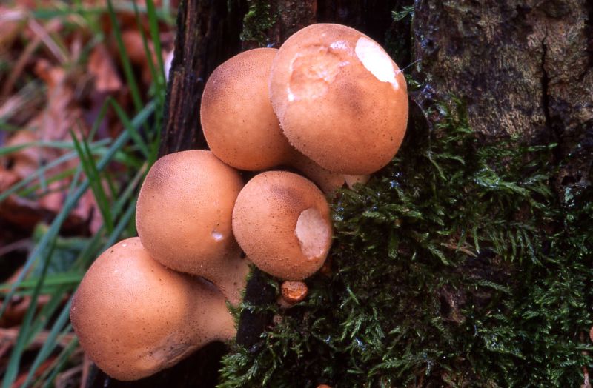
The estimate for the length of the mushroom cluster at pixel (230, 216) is 86 millimetres.
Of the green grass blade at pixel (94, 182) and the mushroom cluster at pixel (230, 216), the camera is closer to the mushroom cluster.
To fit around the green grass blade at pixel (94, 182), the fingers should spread 3 millimetres.
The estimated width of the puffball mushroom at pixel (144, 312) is 30 millimetres.
